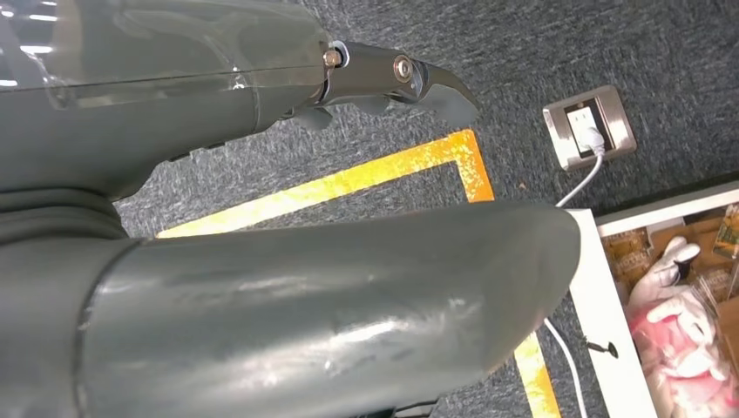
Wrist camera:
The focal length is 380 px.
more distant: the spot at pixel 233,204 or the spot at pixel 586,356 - The spot at pixel 233,204
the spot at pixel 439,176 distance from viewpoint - 670 millimeters
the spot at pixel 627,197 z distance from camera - 617 millimeters
